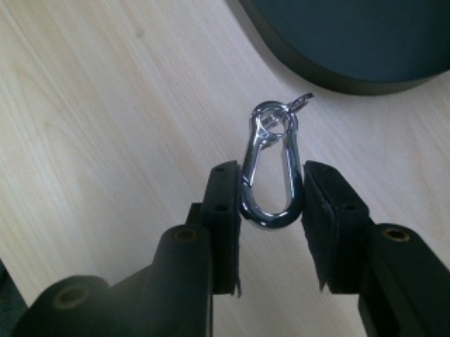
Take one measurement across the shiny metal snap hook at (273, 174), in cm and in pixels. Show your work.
True size ≈ 4.7 cm
Endpoints: (269, 228), (279, 102)
Apparent size = sqrt((279 - 269)^2 + (228 - 102)^2) = 126 px
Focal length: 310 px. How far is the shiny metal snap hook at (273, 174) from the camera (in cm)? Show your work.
Distance from the camera = focal length * true size / apparent size = 310 * 4.7 / 126 = 11.6 cm
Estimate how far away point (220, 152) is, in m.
0.188
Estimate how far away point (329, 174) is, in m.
0.094
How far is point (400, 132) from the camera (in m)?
0.183
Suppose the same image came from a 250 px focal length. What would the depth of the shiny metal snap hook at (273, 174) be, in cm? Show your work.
Distance from the camera = focal length * true size / apparent size = 250 * 4.7 / 126 = 9.3 cm
